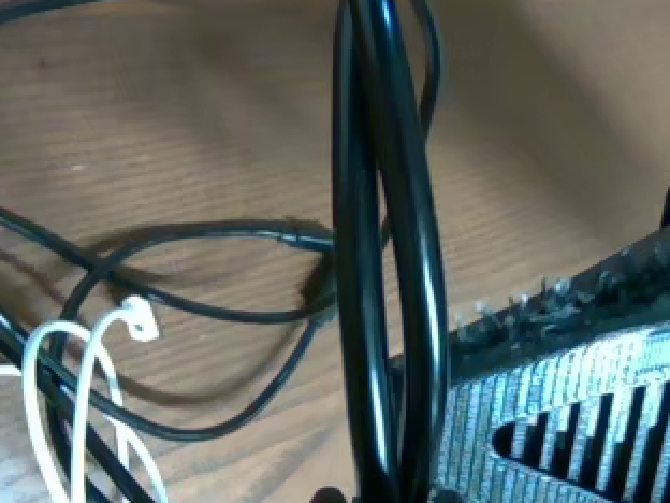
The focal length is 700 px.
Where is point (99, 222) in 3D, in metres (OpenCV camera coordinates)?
(-0.083, -0.010, 0.256)

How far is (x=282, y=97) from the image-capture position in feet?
1.01

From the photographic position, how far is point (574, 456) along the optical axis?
101 mm

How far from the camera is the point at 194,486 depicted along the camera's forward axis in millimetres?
267

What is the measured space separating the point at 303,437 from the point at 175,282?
8.7 cm

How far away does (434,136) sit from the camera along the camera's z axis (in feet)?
1.19

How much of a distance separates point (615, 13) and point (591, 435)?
0.46m

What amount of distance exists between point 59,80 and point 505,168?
23.9cm

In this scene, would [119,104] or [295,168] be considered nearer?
[119,104]

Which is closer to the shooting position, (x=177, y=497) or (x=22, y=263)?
(x=22, y=263)

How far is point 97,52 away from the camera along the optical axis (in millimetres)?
261

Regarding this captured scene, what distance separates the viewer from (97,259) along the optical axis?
25.3cm

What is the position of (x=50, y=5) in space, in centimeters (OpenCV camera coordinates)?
(-9.8, -8.5, 25.3)

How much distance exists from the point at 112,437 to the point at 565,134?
1.052ft

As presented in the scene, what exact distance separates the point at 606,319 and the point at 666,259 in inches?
0.78

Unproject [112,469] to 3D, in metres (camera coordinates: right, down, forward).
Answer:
(-0.076, 0.075, 0.243)

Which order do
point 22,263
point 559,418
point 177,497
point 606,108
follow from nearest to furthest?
point 559,418 < point 22,263 < point 177,497 < point 606,108

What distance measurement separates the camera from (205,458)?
27.1 centimetres

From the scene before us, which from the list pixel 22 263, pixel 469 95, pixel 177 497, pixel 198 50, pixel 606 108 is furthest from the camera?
pixel 606 108

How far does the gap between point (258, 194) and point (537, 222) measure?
0.19 meters

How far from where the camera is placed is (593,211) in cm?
44.4

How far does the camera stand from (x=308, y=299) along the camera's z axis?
1.002 feet

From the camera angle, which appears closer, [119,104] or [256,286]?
[119,104]
